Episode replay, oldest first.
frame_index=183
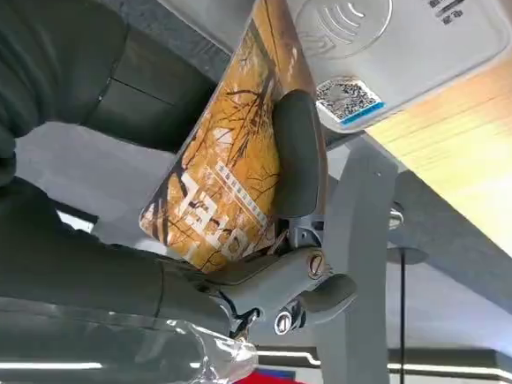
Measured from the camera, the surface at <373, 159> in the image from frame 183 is 1.4 m away.
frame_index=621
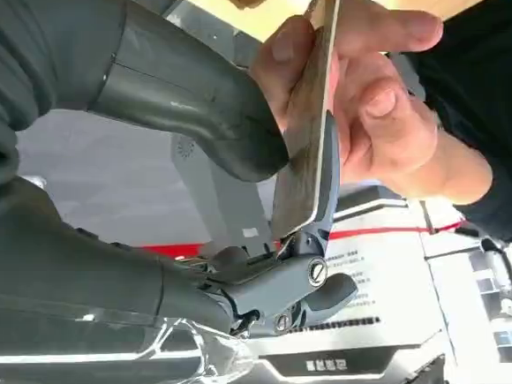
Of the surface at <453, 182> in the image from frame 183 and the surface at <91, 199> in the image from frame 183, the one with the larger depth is the surface at <91, 199> in the image from frame 183.
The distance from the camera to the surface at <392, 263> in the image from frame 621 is 5.2 m.
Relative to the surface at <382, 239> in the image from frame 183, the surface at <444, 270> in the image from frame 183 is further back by 0.9 m.
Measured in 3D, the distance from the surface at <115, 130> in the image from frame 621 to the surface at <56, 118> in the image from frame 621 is 0.3 m.
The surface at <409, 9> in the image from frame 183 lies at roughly 0.1 m from the camera.
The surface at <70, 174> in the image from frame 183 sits 2.1 m from the camera.
